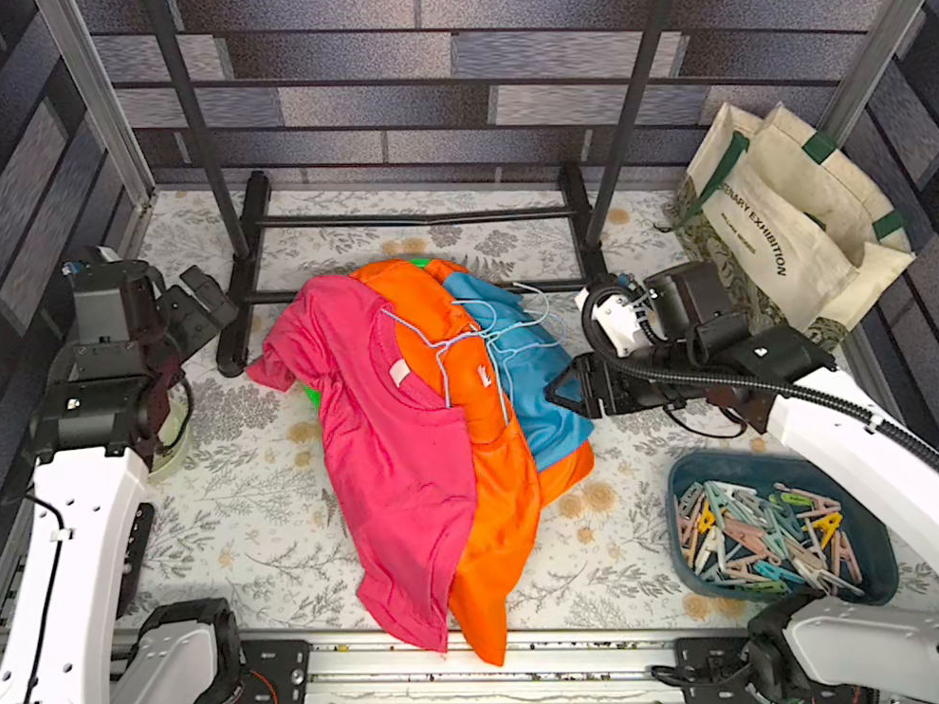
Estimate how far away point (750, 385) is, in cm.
55.8
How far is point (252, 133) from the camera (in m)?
1.193
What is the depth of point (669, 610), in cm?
80.2
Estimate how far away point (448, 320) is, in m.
0.925
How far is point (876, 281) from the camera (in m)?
0.892
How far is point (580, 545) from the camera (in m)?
0.849
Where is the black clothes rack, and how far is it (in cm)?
(580, 219), 115.1 cm
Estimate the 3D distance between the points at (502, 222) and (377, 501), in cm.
55.2
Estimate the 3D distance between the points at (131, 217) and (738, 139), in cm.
103.2
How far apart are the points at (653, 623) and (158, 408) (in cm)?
61.2
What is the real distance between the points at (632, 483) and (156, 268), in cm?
80.0
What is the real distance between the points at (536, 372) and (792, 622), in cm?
36.4
